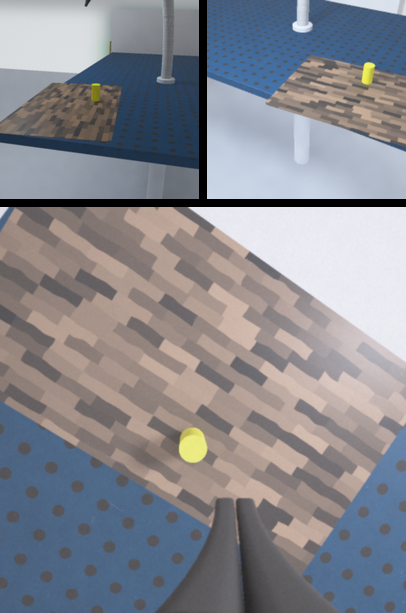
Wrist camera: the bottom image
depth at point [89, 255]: 439 millimeters
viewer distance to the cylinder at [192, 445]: 406 millimeters
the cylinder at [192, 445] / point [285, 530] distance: 201 millimeters
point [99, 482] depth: 468 millimeters
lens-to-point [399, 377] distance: 473 millimeters
